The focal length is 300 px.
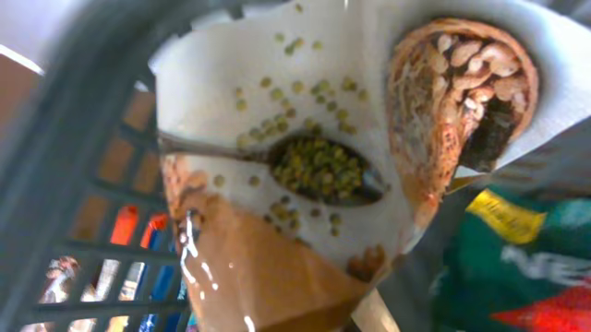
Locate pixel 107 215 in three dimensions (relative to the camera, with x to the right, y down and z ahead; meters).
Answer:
(-0.114, 0.031, 0.183)

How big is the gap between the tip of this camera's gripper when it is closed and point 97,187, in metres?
0.142

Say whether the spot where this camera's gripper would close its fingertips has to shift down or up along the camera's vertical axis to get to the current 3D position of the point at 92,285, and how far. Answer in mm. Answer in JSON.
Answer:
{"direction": "down", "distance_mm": 40}

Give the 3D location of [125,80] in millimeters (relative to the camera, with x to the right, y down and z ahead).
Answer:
(-99, -50, 176)

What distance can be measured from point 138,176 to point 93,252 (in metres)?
0.052

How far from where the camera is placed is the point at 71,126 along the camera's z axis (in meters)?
0.159

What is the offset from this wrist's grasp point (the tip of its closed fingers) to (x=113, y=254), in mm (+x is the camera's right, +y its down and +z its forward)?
(-115, 22, 95)

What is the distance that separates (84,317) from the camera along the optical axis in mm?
179

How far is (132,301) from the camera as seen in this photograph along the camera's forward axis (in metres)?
0.206

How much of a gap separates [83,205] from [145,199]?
0.036 meters

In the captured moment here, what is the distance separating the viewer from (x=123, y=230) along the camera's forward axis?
0.631 feet

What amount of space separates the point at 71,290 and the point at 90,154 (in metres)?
0.080

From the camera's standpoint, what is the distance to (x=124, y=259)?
7.71 inches

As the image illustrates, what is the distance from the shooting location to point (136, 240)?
201mm

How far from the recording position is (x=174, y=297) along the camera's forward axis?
235mm

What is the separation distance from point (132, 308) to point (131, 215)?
6.8 centimetres

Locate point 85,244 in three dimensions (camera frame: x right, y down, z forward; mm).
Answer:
(-122, 47, 175)

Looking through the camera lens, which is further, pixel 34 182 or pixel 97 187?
pixel 97 187

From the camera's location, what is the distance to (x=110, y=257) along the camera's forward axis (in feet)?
0.619

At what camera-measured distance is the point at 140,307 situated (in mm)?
211

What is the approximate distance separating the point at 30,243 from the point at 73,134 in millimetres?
60

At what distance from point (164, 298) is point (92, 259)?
7.0 cm
